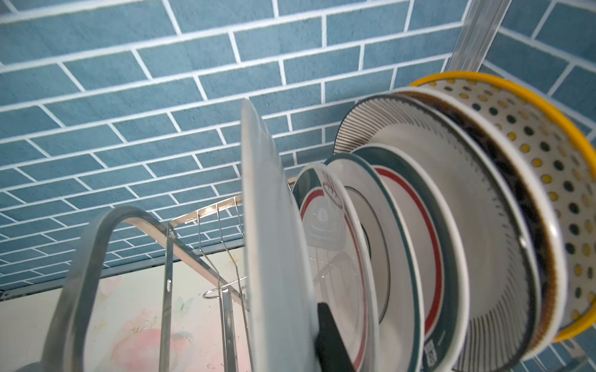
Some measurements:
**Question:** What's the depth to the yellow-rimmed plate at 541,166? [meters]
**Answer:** 0.108 m.

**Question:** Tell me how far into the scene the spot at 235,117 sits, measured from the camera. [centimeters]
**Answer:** 35.5 cm.

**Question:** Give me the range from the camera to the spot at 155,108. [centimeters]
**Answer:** 32.0 cm.

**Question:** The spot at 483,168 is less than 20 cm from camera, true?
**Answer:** Yes.

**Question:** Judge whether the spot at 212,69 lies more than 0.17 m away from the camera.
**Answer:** Yes.

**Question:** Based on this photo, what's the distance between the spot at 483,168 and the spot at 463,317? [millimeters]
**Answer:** 73 mm.

